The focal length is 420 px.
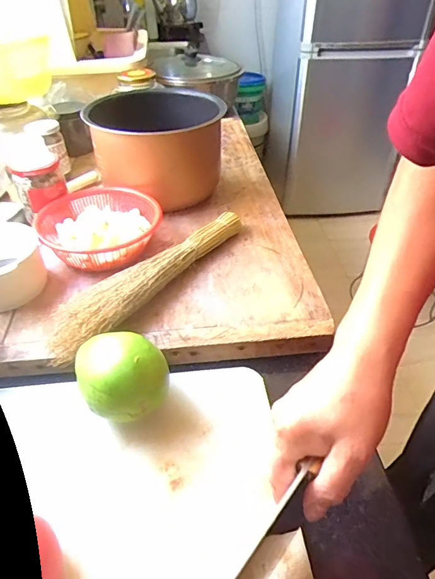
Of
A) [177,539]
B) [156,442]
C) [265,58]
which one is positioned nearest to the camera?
[177,539]

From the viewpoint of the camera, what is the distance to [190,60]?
115.7cm

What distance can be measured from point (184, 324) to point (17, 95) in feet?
1.871

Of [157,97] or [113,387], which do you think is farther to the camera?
[157,97]

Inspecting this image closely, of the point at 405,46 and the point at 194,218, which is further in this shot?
the point at 405,46

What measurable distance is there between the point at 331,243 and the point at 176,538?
1881 mm

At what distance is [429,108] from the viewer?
236mm

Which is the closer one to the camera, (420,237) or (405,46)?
(420,237)

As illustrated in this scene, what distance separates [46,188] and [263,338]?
1.328ft

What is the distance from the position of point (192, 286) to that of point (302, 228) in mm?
1576

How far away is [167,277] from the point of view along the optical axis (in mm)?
553

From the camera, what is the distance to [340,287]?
1.860 metres

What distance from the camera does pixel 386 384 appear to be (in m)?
0.276

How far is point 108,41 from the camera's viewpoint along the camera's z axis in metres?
1.197

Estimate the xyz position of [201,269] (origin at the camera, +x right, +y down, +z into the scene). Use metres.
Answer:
(-0.023, -0.028, 0.605)

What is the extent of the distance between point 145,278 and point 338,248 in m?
1.702

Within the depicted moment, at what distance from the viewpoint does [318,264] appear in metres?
2.049

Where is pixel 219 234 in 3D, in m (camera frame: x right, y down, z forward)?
(0.002, -0.083, 0.634)

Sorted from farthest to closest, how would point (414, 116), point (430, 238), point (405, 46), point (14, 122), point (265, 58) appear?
point (265, 58) > point (405, 46) > point (14, 122) > point (430, 238) > point (414, 116)

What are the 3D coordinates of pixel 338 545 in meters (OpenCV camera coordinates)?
(0.106, 0.225, 0.371)

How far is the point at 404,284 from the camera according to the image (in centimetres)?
28.8

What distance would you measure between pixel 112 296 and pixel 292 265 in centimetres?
26.0

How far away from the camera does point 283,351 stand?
51.4cm
